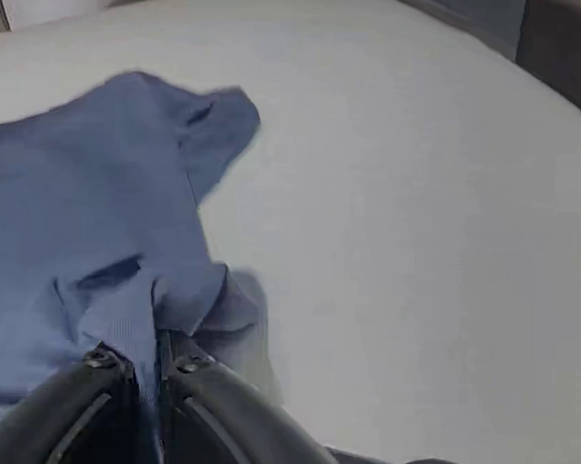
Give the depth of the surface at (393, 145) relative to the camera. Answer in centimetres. 37.7 centimetres
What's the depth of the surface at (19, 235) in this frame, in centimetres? 24.9 centimetres
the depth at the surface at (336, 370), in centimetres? 21.3 centimetres
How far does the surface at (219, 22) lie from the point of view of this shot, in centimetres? 74.8 centimetres
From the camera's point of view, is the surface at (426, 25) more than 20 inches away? Yes
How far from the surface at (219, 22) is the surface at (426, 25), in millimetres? 438 millimetres
